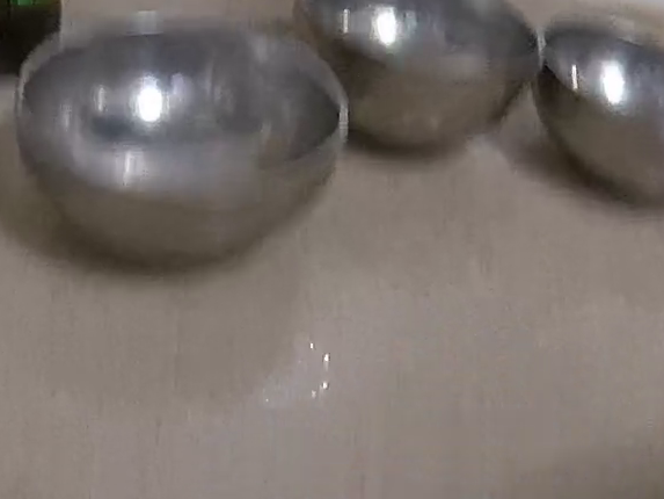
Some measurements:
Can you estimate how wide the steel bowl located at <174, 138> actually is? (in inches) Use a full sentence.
Edge to edge, the steel bowl located at <174, 138> spans 4.2 inches.
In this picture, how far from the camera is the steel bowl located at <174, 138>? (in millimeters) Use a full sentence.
From the viewpoint of this photo, the steel bowl located at <174, 138> is 315 millimeters away.
